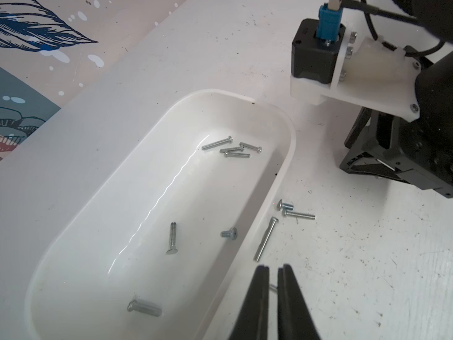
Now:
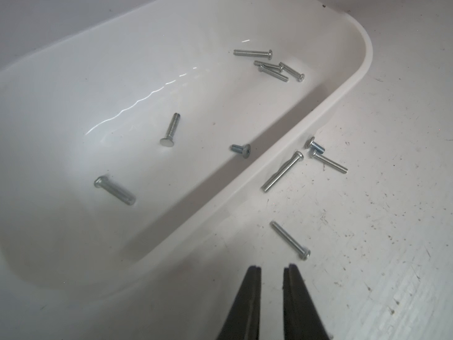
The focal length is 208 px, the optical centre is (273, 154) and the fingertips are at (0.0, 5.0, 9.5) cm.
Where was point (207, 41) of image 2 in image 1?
[179, 151]
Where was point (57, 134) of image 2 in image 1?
[89, 281]
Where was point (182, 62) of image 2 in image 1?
[166, 173]
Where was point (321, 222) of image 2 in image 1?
[307, 270]
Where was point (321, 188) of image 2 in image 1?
[299, 240]
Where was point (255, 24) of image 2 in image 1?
[211, 122]
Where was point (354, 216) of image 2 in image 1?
[330, 253]
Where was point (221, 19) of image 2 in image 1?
[184, 132]
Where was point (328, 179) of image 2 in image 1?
[303, 229]
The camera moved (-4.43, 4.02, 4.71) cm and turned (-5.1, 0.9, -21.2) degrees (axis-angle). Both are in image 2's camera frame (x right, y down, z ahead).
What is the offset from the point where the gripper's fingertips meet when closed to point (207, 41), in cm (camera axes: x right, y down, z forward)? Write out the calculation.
In image 1: (179, 151)
Lens distortion: small, but non-square pixels can throw off triangulation
Estimated depth ≈ 22.0 cm
Right of the camera ≈ -7.1 cm
Down from the camera ≈ -11.2 cm
From the fingertips = (right, down, depth) - fingertips = (-7.1, -11.2, 22.0) - (0.0, 5.0, 9.5) = (-7.1, -16.2, 12.5) cm
Between the fingers? no
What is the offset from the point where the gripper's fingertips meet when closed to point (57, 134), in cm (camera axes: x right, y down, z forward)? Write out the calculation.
In image 1: (89, 281)
Lens distortion: small, but non-square pixels can throw off triangulation
Estimated depth ≈ 16.1 cm
Right of the camera = (x - centre x) × depth / focal length = (57 - 273) × 16.1 / 208 = -16.7 cm
Down from the camera = (y - centre y) × depth / focal length = (134 - 154) × 16.1 / 208 = -1.5 cm
From the fingertips = (right, down, depth) - fingertips = (-16.7, -1.5, 16.1) - (0.0, 5.0, 9.5) = (-16.7, -6.5, 6.6) cm
Between the fingers? no
